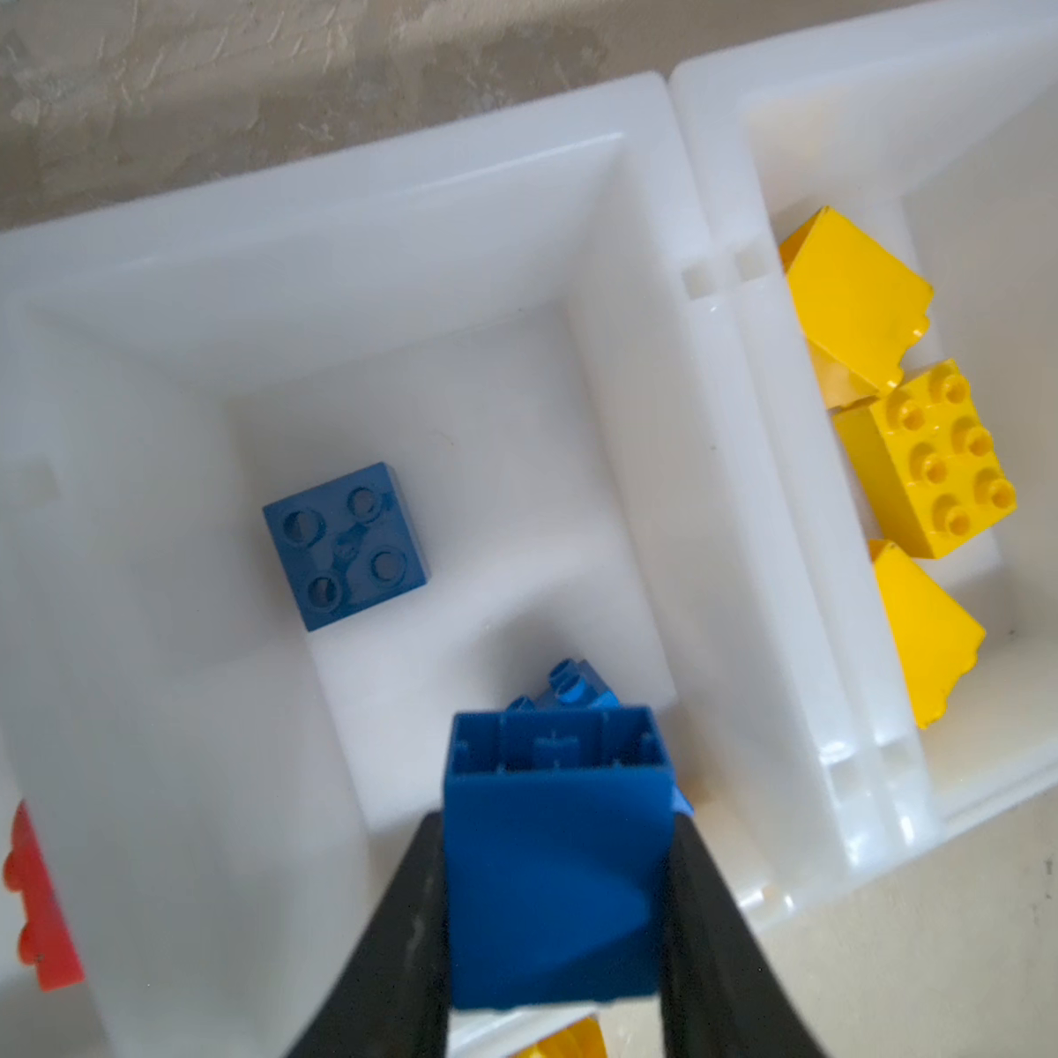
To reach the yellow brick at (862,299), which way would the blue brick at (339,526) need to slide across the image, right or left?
right

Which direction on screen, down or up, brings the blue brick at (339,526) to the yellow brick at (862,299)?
up

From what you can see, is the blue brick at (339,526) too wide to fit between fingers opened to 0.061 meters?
No.

